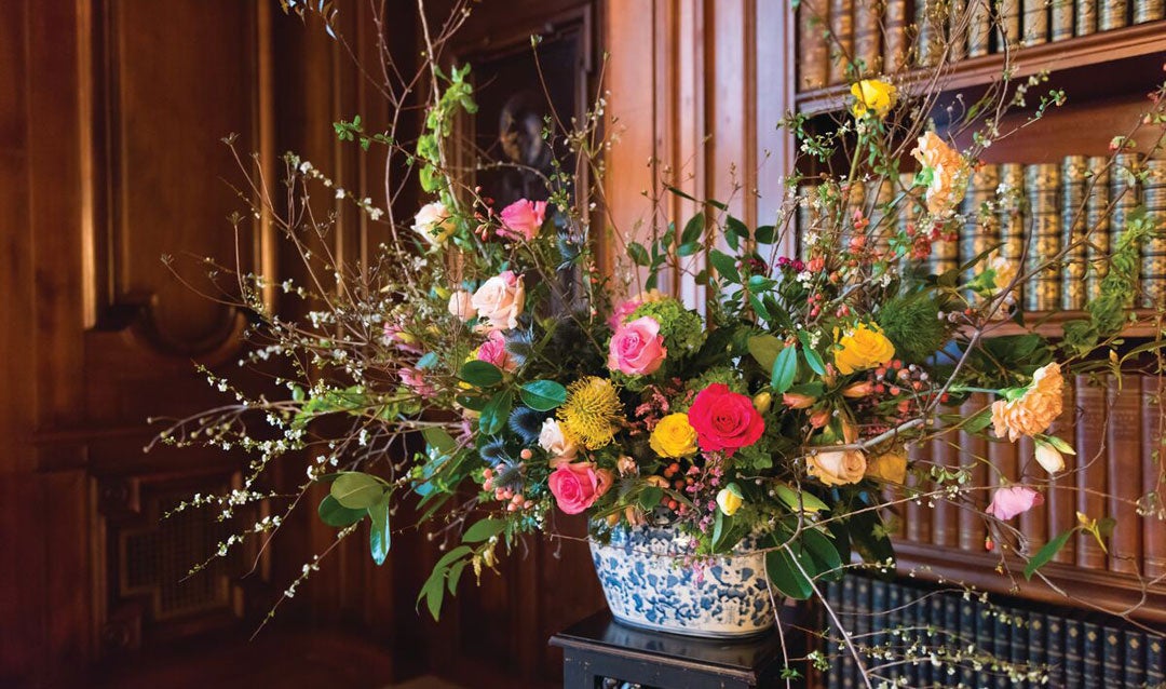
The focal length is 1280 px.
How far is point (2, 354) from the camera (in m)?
2.42
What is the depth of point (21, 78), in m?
2.46
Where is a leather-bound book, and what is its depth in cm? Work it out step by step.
Pixel: (1090, 467)
Edge pixels: (1086, 376), (1090, 567)
Apparent size = sqrt((1090 - 1086)^2 + (567 - 376)^2) = 191 px
Actual size ≈ 27.6 cm
Distance from the camera = focal length * actual size / apparent size = 1280 * 27.6 / 191 = 185.0 cm
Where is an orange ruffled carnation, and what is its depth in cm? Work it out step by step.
Pixel: (943, 174)
Edge pixels: (932, 132), (950, 211)
Apparent size = sqrt((950 - 932)^2 + (211 - 132)^2) = 81 px
Actual size ≈ 8.9 cm
Distance from the camera = focal length * actual size / apparent size = 1280 * 8.9 / 81 = 140.6 cm
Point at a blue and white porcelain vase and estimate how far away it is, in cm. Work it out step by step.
Pixel: (682, 584)
Edge pixels: (592, 558), (771, 607)
Apparent size = sqrt((771 - 592)^2 + (607 - 558)^2) = 186 px
Actual size ≈ 21.9 cm
Distance from the camera = focal length * actual size / apparent size = 1280 * 21.9 / 186 = 150.7 cm
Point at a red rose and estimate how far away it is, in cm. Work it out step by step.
Pixel: (724, 420)
Edge pixels: (693, 400), (757, 440)
Apparent size = sqrt((757 - 693)^2 + (440 - 400)^2) = 75 px
Actual size ≈ 7.7 cm
Distance from the camera = focal length * actual size / apparent size = 1280 * 7.7 / 75 = 131.4 cm
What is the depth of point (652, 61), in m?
2.44
